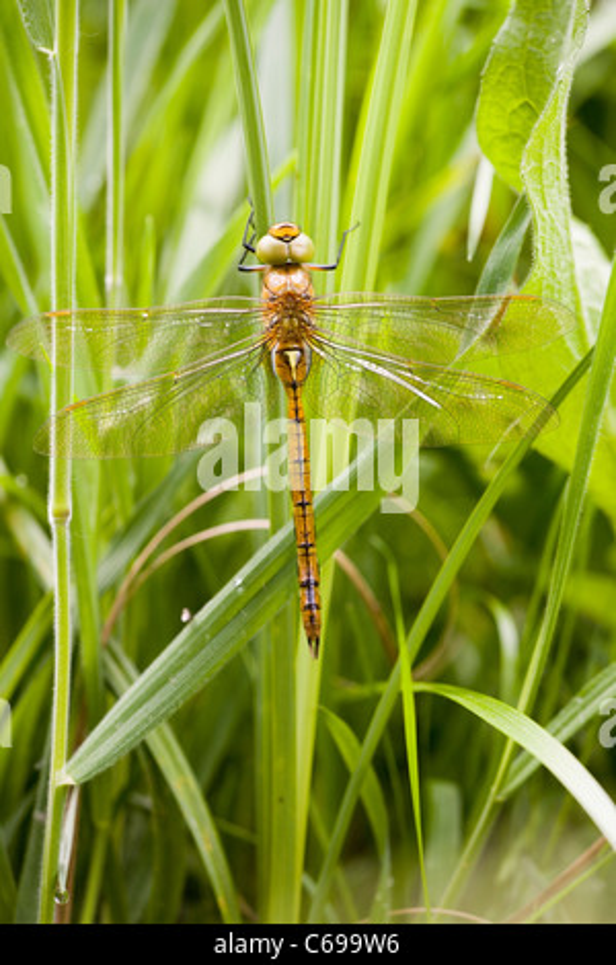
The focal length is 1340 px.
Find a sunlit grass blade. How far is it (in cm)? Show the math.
Position in the image: (417, 641)
Opposite edges: (311, 916), (586, 358)
Size in the image = √((586 - 311)² + (916 - 358)²) = 622 px
True size ≈ 9.6 cm
Depth = focal length × true size / size in the image = 1340 × 9.6 / 622 = 20.7 cm
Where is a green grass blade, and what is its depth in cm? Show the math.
Position in the image: (214, 635)
Opposite edges: (66, 779), (370, 454)
Size in the image = √((370 - 66)² + (779 - 454)²) = 445 px
True size ≈ 6.8 cm
Depth = focal length × true size / size in the image = 1340 × 6.8 / 445 = 20.5 cm
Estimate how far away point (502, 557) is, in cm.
30.6
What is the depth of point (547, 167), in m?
0.21
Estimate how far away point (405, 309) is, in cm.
23.3
